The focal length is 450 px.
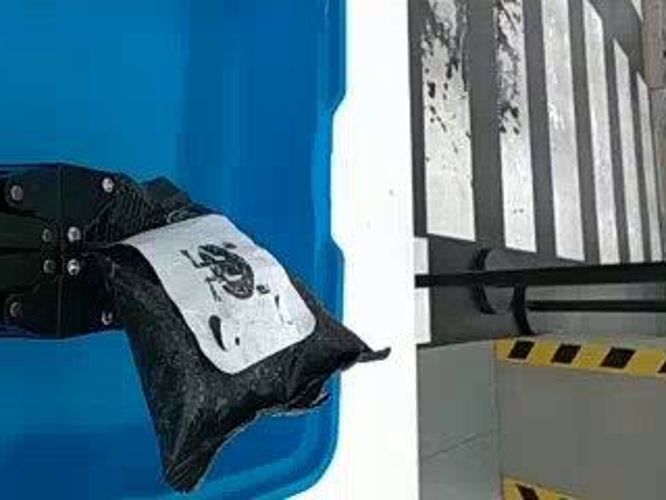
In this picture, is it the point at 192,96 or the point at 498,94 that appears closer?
the point at 192,96

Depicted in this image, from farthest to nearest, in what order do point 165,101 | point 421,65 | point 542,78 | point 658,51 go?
point 658,51 > point 542,78 > point 421,65 > point 165,101

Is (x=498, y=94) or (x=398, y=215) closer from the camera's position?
(x=398, y=215)

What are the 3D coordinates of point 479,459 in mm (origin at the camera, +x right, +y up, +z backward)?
(631, -906, -1993)

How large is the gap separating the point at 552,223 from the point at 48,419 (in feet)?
10.192

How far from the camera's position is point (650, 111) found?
5.586 meters

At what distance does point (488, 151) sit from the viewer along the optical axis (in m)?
2.321

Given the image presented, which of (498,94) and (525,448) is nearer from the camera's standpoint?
(525,448)

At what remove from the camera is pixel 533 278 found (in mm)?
1369

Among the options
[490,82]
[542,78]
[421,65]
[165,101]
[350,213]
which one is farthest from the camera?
[542,78]

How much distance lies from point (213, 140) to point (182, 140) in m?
0.020

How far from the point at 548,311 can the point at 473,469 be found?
3.149 feet

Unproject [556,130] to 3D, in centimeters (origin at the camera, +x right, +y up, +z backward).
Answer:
(147.9, 79.7, -308.3)

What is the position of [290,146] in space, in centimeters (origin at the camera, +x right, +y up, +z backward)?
(-2.5, 6.0, -26.1)

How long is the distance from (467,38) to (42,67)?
2.383 m

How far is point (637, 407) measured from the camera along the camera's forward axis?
70.79 inches

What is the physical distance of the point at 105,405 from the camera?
225 millimetres

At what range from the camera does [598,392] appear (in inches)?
74.45

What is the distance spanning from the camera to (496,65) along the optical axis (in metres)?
2.480

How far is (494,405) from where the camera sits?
2.120 metres

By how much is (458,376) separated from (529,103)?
176.6 cm

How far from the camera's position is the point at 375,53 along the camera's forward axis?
1.351ft

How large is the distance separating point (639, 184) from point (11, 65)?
5.703 m
